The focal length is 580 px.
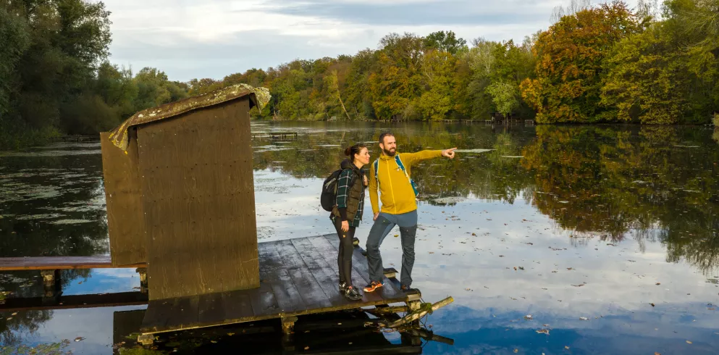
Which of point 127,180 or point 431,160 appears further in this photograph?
point 431,160

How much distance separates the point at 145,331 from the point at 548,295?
15.9ft

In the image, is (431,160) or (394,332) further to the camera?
(431,160)

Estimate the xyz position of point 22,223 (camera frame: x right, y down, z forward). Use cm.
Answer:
(-727, 99, 1249)

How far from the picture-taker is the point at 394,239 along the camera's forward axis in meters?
10.7

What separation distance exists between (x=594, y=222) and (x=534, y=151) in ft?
59.3

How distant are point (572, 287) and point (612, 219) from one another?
4.88m

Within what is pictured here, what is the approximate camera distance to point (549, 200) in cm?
1459

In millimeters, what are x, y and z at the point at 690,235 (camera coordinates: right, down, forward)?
(6009, 1045, 10500)

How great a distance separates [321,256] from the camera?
27.4 ft

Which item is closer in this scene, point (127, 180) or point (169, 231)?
point (169, 231)

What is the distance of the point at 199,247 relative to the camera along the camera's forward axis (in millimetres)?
6641

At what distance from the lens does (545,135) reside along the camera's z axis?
44.2 metres

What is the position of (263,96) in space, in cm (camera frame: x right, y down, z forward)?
(-110, -92, 661)

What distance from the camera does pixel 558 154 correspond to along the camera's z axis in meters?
27.1

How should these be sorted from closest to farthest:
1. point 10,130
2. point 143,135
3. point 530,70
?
point 143,135, point 10,130, point 530,70

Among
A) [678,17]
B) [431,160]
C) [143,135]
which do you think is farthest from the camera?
[678,17]

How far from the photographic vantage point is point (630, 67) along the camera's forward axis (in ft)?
177

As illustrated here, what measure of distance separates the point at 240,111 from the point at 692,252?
297 inches

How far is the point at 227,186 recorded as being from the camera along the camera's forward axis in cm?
665

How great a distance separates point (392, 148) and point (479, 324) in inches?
88.1

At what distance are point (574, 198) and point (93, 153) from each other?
26470 millimetres

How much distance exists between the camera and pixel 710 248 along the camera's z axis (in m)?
9.59
